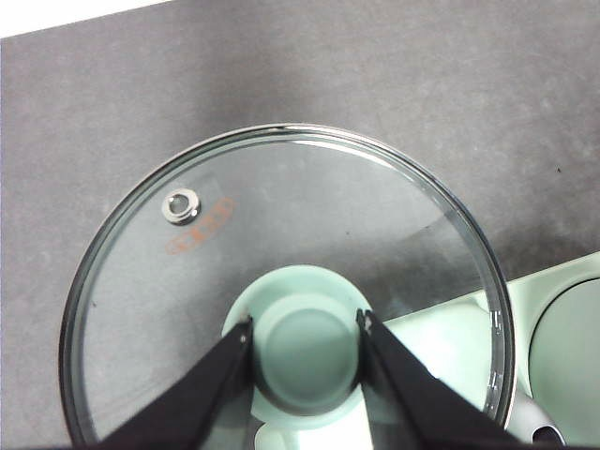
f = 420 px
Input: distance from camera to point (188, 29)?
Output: 44.2 cm.
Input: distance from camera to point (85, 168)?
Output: 39.9 cm.
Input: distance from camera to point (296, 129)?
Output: 17.2 cm.
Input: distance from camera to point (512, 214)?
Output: 41.3 cm.
